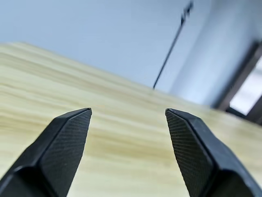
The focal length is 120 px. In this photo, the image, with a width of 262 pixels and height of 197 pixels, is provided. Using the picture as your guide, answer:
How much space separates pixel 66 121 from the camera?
6.8 centimetres

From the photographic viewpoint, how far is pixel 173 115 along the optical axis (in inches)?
3.49

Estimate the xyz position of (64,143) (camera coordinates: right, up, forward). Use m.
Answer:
(-0.035, -0.020, 0.065)

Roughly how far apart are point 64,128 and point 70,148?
13 millimetres

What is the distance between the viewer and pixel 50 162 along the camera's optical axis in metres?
0.054

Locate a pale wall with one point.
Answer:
(102, 33)

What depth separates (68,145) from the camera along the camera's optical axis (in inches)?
2.69

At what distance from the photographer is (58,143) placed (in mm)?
60

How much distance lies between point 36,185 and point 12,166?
0.013 m

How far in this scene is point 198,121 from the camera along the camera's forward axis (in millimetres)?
70

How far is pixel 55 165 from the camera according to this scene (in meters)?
0.057

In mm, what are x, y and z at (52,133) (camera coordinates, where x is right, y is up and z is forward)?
(-39, -14, 60)

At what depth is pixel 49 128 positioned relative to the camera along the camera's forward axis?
0.064 meters
